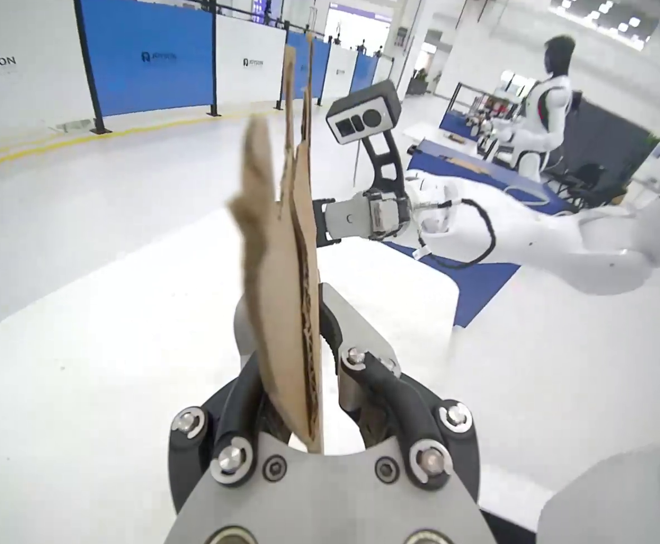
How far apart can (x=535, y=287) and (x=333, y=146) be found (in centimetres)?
284.8

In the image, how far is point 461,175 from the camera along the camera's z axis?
1.05 m

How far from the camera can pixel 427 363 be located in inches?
18.04

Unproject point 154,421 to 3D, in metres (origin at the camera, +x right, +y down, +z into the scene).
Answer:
(-0.210, 0.178, 0.298)

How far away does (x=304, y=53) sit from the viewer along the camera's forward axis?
13.469ft

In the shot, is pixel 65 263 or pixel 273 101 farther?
pixel 273 101

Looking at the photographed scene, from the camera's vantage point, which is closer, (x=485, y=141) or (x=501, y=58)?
(x=485, y=141)

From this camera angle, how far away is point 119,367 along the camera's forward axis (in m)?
0.33

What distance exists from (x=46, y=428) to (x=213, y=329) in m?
0.22

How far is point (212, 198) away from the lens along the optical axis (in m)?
2.01

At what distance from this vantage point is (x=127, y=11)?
83.85 inches

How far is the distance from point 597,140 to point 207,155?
502.5cm

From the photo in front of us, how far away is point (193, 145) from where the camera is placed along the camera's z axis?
2651 mm

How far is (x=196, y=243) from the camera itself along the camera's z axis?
0.56 meters

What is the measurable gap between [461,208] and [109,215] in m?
1.99

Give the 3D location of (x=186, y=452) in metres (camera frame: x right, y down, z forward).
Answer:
(-0.036, 0.045, 0.062)

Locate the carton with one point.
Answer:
(286, 263)

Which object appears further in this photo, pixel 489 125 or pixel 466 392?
pixel 489 125
